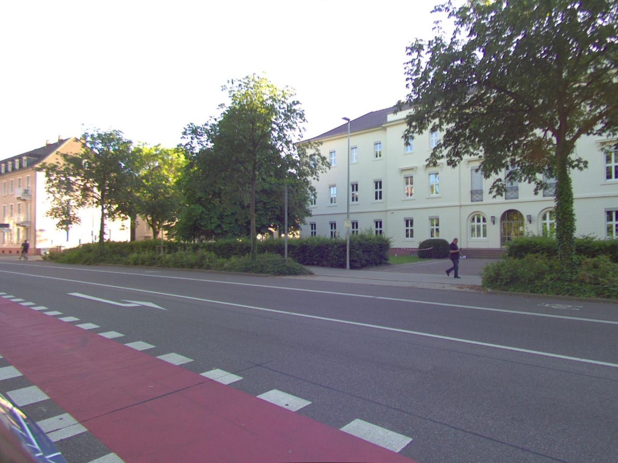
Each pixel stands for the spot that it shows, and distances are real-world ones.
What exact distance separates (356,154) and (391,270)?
2204 centimetres

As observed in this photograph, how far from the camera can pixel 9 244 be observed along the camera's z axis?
57260 millimetres

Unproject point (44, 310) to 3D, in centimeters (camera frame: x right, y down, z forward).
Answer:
(-586, 170, 888)

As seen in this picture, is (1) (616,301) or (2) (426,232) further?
(2) (426,232)

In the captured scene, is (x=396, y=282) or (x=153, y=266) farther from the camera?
(x=153, y=266)

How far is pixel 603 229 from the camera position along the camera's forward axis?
26.1 m

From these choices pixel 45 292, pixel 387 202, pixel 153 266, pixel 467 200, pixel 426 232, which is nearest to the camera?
pixel 45 292

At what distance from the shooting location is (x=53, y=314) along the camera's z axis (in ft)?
27.0

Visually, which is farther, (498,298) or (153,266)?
(153,266)

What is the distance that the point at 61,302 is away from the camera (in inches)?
387

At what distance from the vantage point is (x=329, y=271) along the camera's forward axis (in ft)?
70.8

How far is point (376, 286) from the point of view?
13937mm

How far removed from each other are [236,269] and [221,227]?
44.7 ft

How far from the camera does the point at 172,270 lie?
22774mm

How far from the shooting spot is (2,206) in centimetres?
5946

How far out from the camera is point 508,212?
3104 cm

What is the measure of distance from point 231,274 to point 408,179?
76.3ft

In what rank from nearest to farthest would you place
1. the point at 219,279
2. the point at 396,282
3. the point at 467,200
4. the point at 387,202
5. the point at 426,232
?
the point at 396,282 → the point at 219,279 → the point at 467,200 → the point at 426,232 → the point at 387,202

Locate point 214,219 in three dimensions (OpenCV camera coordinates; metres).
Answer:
(-7.92, -1.00, 32.77)

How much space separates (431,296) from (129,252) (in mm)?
27636

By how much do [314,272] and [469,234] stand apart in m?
19.4

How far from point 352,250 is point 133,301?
13.9 m

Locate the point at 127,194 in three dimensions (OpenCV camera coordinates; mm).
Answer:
(-14478, -2877, 31651)
